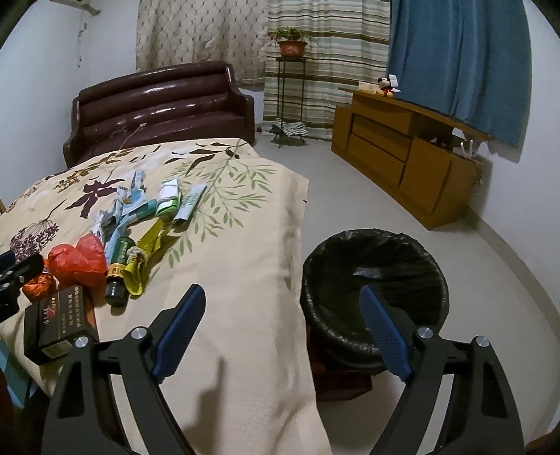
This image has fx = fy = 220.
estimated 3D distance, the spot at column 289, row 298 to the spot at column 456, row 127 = 135.4cm
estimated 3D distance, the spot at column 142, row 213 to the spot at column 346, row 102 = 246.5cm
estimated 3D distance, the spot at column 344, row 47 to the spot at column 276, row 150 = 139.5cm
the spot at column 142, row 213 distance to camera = 24.2cm
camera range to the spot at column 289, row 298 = 19.2cm
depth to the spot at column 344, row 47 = 172.3cm
